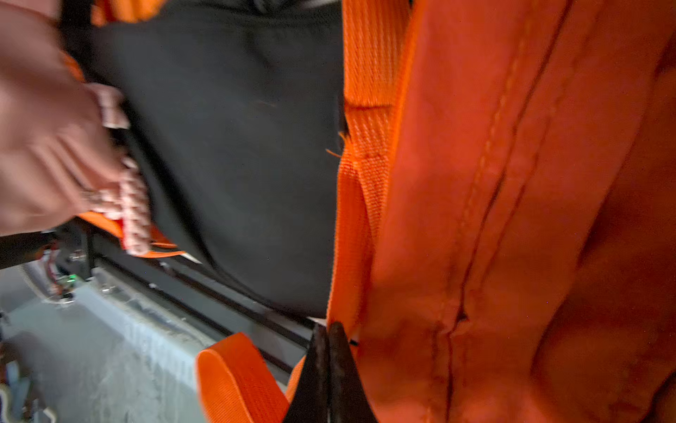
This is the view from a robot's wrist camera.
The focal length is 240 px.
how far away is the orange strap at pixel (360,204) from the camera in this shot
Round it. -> It's 10 centimetres away.
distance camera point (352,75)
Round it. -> Around 9 centimetres.
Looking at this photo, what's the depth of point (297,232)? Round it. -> It's 14 centimetres away.
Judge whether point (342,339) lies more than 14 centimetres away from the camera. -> No.
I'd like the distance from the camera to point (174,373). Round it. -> Its depth is about 26 centimetres.
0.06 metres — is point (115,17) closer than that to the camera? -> No.
